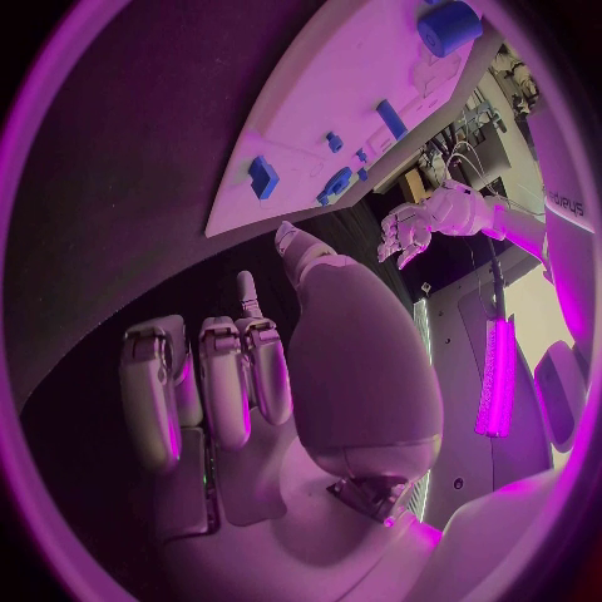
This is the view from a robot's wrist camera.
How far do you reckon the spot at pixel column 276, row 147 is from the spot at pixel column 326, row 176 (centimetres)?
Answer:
Approximately 15.5 centimetres.
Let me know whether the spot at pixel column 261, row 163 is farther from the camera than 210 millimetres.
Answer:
No.
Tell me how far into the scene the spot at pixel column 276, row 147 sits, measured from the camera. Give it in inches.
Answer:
Approximately 4.9 inches.
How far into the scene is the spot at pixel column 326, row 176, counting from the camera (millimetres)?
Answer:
Approximately 251 millimetres.
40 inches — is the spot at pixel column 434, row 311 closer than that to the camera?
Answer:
No.
